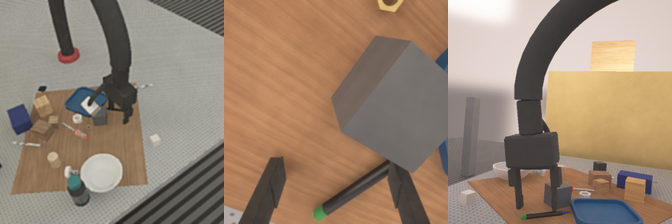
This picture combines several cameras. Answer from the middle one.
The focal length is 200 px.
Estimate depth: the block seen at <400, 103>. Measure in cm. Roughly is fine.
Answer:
Close to 8 centimetres.
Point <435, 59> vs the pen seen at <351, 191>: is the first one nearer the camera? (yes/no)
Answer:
Yes.
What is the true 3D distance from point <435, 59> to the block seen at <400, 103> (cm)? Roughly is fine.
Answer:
approx 6 centimetres
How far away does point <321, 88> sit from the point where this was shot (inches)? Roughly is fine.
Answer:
It's roughly 5 inches from the lens.
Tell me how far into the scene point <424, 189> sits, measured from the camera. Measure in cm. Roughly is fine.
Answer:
That's 16 centimetres.
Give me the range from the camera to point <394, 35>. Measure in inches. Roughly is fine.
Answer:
Somewhere near 4 inches.
